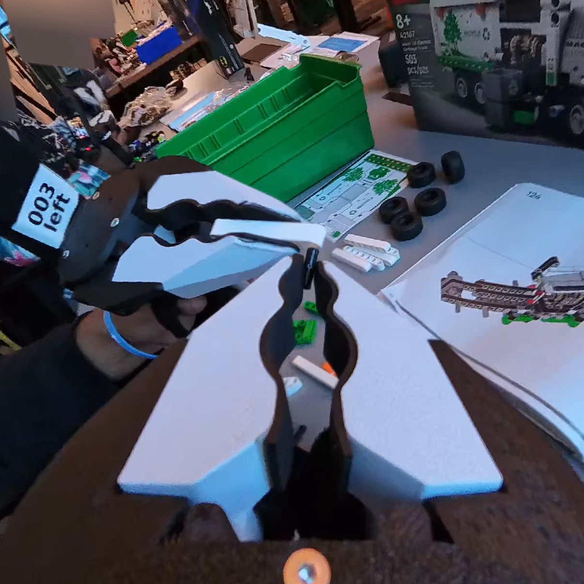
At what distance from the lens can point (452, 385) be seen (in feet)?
0.26

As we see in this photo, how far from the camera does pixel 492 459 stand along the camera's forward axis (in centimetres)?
6.5

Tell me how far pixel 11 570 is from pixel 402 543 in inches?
2.11

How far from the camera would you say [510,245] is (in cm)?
30.9

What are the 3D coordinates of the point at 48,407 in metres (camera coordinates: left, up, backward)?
(0.215, -0.104, -0.359)

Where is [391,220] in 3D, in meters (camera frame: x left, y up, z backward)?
(-0.104, 0.073, -0.399)

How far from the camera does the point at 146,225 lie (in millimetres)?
226

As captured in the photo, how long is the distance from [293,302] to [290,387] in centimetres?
20.7

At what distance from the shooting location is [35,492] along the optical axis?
2.54 inches

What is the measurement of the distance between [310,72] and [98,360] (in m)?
0.53

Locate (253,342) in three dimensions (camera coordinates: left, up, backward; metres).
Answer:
(0.009, -0.012, -0.094)

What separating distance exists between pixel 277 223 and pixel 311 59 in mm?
537

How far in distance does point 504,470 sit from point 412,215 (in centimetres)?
34.2

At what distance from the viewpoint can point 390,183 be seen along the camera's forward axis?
0.46m

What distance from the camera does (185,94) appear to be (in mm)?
1504

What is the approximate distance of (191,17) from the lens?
128.4cm

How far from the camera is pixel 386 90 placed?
654 mm

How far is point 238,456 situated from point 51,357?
34.8cm

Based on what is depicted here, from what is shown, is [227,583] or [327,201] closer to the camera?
[227,583]
